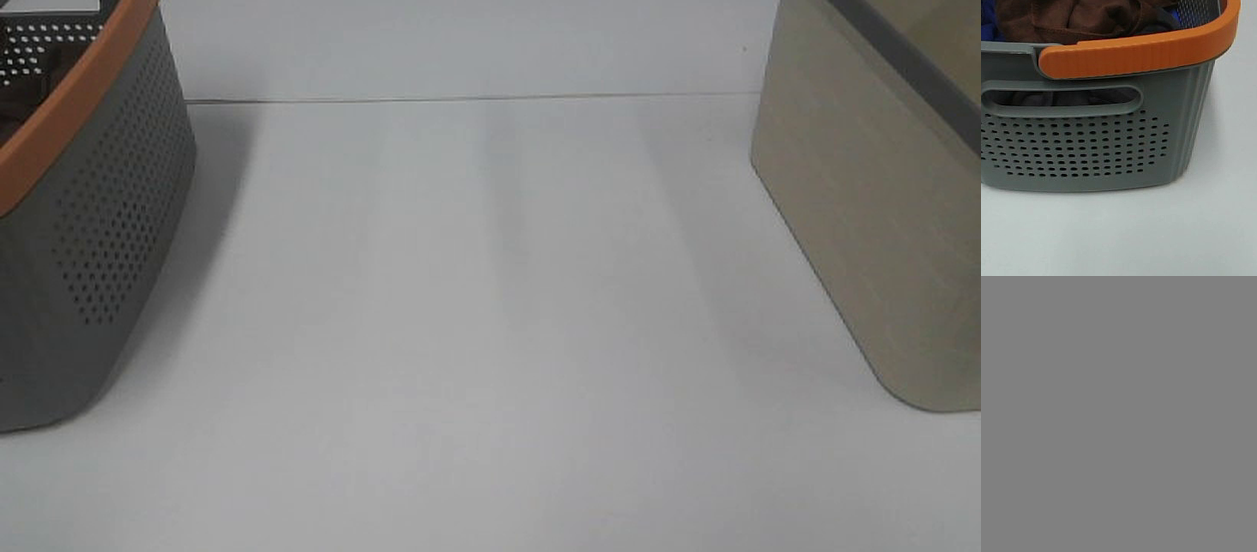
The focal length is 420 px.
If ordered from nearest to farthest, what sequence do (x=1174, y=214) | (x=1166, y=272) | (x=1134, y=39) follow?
(x=1134, y=39) → (x=1166, y=272) → (x=1174, y=214)

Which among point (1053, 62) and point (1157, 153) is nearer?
point (1053, 62)

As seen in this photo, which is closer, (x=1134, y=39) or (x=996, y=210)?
(x=1134, y=39)

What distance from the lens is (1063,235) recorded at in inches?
15.64

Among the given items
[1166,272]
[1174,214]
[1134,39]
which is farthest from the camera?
[1174,214]

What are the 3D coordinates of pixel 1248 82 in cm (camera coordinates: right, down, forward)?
(16.2, -7.0, 53.5)

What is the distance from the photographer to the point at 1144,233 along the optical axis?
39.8cm

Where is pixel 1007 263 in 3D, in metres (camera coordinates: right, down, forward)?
(-0.100, 0.113, 0.380)

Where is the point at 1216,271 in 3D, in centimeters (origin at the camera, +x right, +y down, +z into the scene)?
(8.5, 11.7, 37.3)

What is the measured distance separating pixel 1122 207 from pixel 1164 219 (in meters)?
0.043

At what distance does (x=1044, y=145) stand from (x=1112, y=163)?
0.215 feet

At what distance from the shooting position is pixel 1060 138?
355mm

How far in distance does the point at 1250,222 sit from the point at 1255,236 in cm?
1.4

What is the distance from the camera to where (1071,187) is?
41.4 cm

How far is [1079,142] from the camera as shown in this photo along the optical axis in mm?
361

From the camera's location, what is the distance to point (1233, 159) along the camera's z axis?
0.455 m

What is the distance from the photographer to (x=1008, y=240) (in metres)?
0.394

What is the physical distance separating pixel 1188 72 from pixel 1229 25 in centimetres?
4.3

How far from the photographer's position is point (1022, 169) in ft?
1.290

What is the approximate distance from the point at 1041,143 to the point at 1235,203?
199 mm

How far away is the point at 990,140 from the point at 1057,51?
0.126 meters

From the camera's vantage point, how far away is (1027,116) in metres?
0.331

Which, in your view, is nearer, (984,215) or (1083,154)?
(1083,154)
